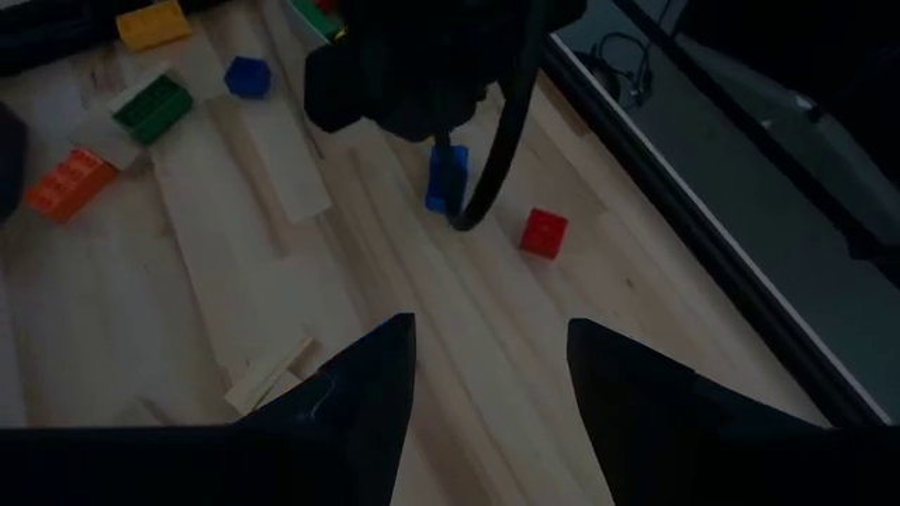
> Seen from the camera, does reaching the red block at (x=544, y=226) from its left put the hand between the small blue block at (x=248, y=76) and the red block at (x=544, y=226)?
yes
> Once the picture is rotated 180 degrees, which would have the larger top-origin y pixel value, the small blue block at (x=248, y=76) or the red block at (x=544, y=226)?
the small blue block
> To pan the camera from the red block at (x=544, y=226) toward the small blue block at (x=248, y=76), which way should it not turn, left or right?
right
